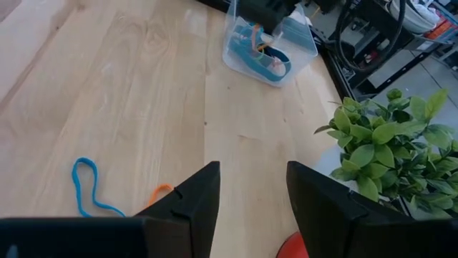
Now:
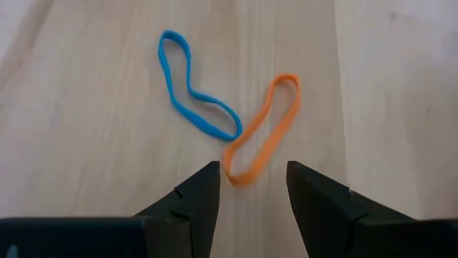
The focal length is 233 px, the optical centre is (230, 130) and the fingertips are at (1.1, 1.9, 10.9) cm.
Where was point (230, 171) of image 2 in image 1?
out of view
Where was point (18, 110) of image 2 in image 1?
out of view
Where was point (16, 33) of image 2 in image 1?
out of view
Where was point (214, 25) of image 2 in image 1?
[118, 149]
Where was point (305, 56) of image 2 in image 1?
[181, 168]
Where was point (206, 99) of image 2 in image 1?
[106, 207]
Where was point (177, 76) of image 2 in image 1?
[86, 190]
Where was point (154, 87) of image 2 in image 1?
[66, 200]
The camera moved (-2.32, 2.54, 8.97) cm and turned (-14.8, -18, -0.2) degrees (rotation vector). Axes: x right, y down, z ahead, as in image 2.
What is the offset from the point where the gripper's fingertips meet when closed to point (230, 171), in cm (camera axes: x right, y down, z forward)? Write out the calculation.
Same point in image 1: out of view, so can't triangulate
Estimated depth ≈ 11.9 cm
Right of the camera = (x - centre x) · depth / focal length = (230 - 230) · 11.9 / 233 = 0.0 cm
Down from the camera = (y - centre y) · depth / focal length = (171 - 130) · 11.9 / 233 = 2.1 cm
Offset = (right, down, depth) - fingertips = (0.0, 2.1, 11.9) - (1.1, 1.9, 10.9) = (-1.1, 0.2, 1.0) cm
Is that point where the fingertips would close? maybe
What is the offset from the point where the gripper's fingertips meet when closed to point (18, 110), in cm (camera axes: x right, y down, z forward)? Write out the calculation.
Same point in image 1: out of view, so can't triangulate
Estimated depth ≈ 11.2 cm
Right of the camera = (x - centre x) · depth / focal length = (18 - 230) · 11.2 / 233 = -10.2 cm
Down from the camera = (y - centre y) · depth / focal length = (110 - 130) · 11.2 / 233 = -1.0 cm
Offset = (right, down, depth) - fingertips = (-10.2, -1.0, 11.2) - (1.1, 1.9, 10.9) = (-11.3, -2.9, 0.3) cm
Is that point where the fingertips would close? no
